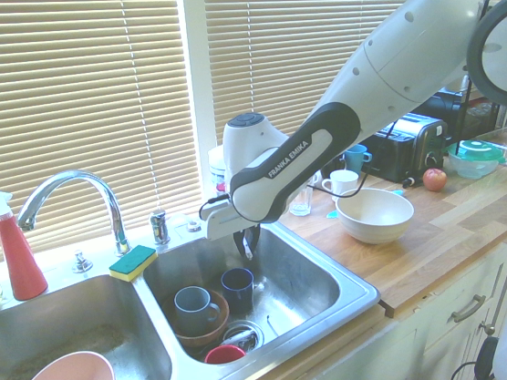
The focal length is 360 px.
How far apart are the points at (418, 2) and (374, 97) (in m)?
0.110
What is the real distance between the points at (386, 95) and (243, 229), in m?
0.449
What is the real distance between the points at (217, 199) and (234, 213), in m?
0.054
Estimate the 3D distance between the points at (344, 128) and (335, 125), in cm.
1.2
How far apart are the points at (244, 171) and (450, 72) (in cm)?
29.9
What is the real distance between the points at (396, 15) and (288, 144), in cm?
20.0
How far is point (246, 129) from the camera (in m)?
0.621
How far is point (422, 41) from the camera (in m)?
0.390
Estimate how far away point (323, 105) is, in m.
0.462
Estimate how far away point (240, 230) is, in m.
0.783
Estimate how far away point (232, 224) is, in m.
0.752
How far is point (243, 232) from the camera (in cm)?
79.3
